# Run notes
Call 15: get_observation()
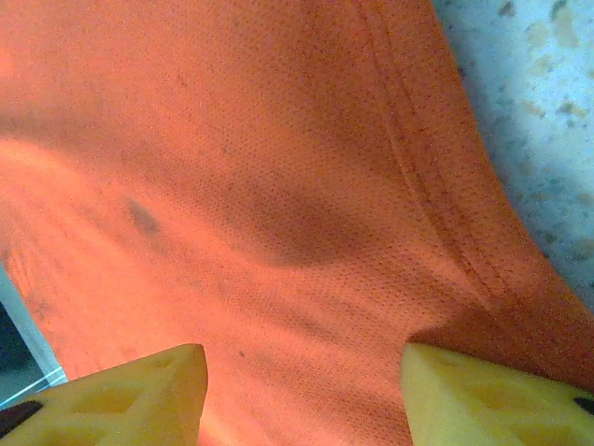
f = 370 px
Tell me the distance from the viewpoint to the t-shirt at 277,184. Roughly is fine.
About 10 cm
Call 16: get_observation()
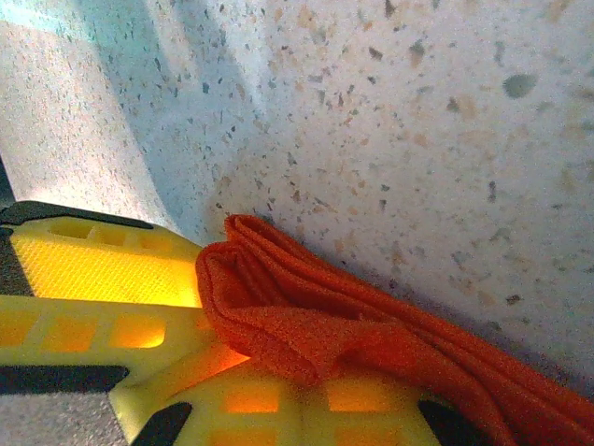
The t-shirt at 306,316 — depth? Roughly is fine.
About 7 cm
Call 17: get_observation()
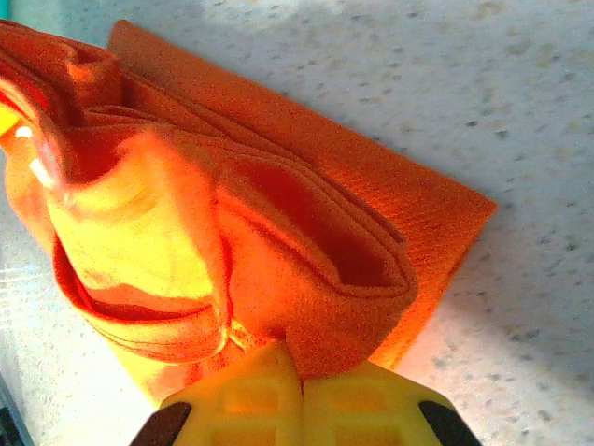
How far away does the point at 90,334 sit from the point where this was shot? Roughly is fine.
About 28 cm
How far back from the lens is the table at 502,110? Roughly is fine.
About 10 cm
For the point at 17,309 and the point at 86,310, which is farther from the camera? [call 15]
The point at 17,309
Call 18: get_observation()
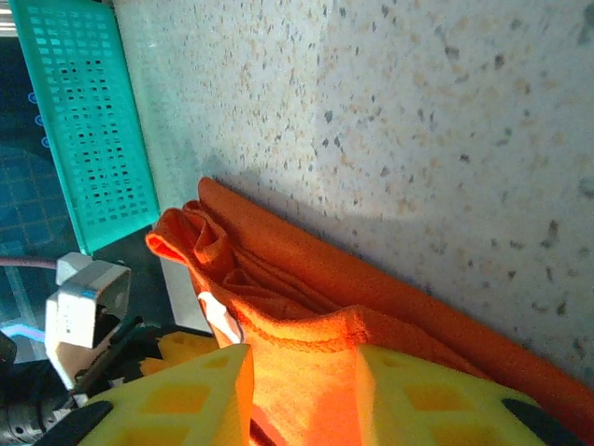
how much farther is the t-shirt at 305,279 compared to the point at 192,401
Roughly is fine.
About 6 cm
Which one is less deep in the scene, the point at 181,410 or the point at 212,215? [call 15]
The point at 181,410
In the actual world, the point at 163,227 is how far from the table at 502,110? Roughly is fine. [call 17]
About 10 cm
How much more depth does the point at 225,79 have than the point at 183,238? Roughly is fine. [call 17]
About 6 cm
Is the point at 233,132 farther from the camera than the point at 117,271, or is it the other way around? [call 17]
The point at 233,132
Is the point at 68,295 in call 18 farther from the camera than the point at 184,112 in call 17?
Yes
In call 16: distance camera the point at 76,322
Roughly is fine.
About 7 cm
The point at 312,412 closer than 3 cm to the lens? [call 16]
No
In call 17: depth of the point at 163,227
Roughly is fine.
About 10 cm
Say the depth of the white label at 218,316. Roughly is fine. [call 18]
About 15 cm
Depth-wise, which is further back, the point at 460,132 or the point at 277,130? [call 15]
The point at 277,130
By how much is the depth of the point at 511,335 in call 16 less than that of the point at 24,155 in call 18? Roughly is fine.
56 cm
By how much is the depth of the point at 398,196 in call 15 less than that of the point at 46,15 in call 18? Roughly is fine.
34 cm
